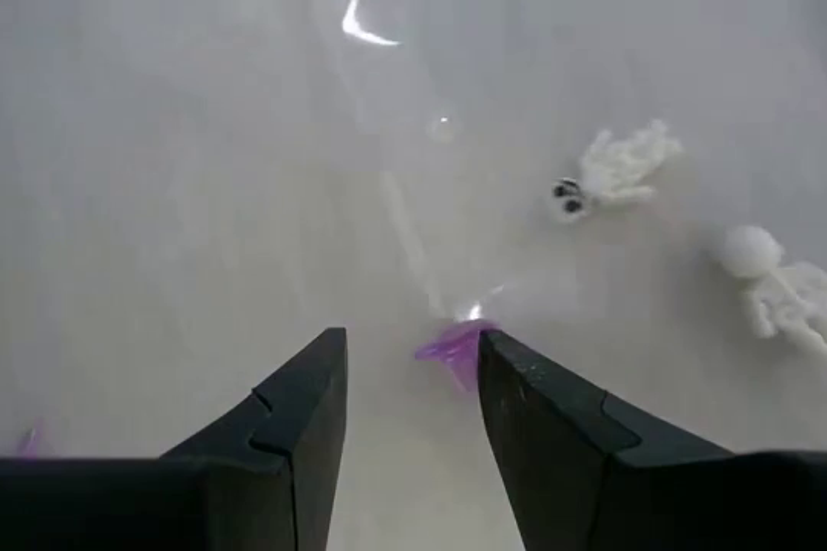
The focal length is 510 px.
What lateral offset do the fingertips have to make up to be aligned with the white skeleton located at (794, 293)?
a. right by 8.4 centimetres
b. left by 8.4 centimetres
a
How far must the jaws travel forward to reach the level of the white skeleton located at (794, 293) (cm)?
0.9 centimetres
